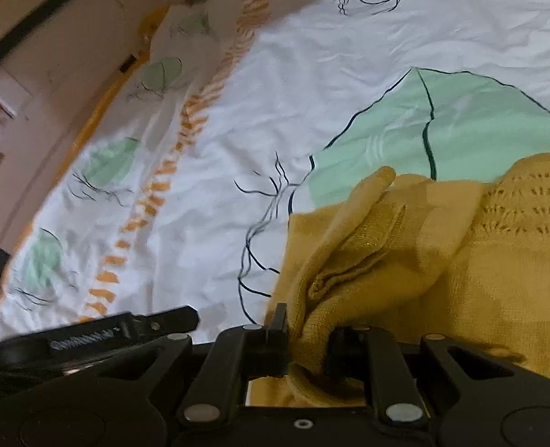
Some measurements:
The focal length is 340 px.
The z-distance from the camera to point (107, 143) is 69.1 cm.
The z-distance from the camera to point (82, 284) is 50.2 cm.
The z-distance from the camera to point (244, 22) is 80.4 cm.
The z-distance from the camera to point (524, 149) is 18.6 cm.
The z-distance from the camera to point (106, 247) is 53.1 cm.
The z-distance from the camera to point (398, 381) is 6.5 cm.
